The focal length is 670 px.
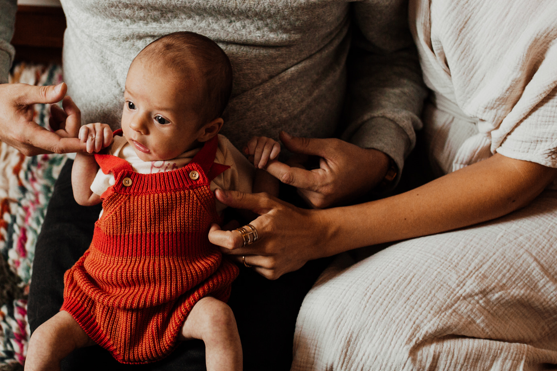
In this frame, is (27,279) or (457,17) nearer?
(457,17)

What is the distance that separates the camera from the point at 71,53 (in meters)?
1.03

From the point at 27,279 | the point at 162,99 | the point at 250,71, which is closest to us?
the point at 162,99

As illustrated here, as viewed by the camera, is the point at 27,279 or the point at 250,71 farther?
the point at 27,279

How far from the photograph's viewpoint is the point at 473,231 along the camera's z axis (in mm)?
938

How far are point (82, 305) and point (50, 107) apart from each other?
0.95ft

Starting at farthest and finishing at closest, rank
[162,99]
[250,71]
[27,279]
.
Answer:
[27,279] > [250,71] > [162,99]

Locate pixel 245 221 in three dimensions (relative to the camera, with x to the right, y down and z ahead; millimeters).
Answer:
(-48, 53, 984)

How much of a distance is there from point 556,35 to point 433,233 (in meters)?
0.29

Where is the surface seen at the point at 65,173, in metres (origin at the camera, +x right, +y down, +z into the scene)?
(-0.35, -0.02, 1.09)

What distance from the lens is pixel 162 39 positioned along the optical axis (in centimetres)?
85

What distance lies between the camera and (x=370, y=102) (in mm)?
1070

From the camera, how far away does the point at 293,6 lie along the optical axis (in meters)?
0.92

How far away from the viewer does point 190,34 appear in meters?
0.86

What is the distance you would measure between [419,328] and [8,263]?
0.78m

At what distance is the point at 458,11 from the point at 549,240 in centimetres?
32

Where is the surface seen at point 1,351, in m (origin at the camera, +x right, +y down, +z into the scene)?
(-0.47, 0.29, 1.11)

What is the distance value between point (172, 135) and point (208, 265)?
0.58 feet

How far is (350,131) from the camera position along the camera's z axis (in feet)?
3.55

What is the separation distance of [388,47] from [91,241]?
0.55m

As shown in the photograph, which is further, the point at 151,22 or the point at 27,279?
the point at 27,279

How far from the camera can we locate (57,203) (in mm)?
1025

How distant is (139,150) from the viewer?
2.86 feet
